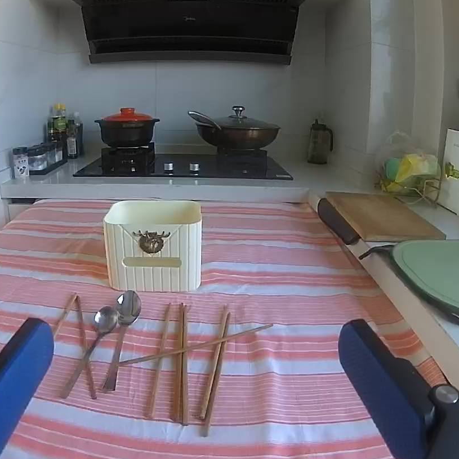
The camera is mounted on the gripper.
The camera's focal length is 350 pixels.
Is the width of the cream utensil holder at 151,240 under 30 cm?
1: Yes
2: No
1
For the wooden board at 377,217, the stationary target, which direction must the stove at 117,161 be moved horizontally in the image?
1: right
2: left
1
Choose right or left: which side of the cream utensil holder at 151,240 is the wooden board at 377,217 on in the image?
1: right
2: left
1
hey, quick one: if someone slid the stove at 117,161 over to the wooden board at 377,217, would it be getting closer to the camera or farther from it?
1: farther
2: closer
2
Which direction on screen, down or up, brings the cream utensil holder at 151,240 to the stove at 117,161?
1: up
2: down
1
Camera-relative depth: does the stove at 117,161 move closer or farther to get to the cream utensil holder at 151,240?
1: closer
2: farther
1
